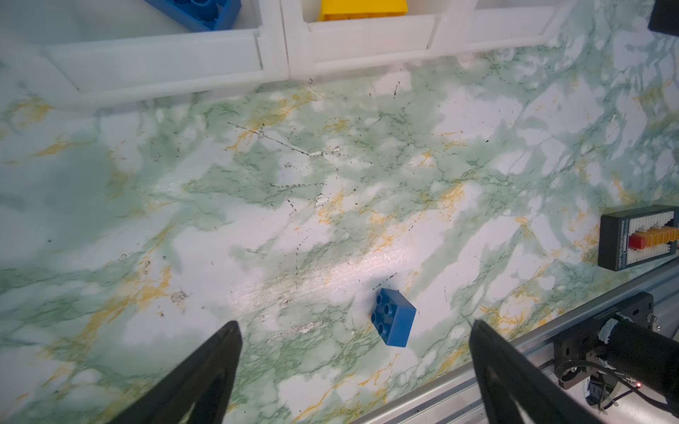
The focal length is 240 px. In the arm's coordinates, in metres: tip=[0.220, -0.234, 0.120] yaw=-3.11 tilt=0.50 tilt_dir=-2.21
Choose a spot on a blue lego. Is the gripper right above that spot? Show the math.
Blue lego: at (392, 317)
Where the gripper would land: (308, 250)
Offset right in the picture ≈ 0.063 m
Offset up in the picture ≈ -0.050 m
Picture right, in the arm's axes = (cos(yaw), sin(yaw)) = (cos(-3.11), sin(-3.11)) = (-1.000, -0.032)
Picture up, in the arm's axes = (-sin(yaw), cos(yaw)) = (0.032, -1.000)
Move = offset right * picture right + offset up * picture up = 0.063 * (-1.000, -0.032) + (-0.050) * (0.032, -1.000) = (-0.065, 0.048) m
New position = tip + move = (0.220, -0.234) + (-0.065, 0.048) = (0.155, -0.186) m
Distance to move = sqrt((-0.065)^2 + 0.048^2) = 0.081 m
Lined up (within 0.02 m)? 0.081 >= 0.02, so no
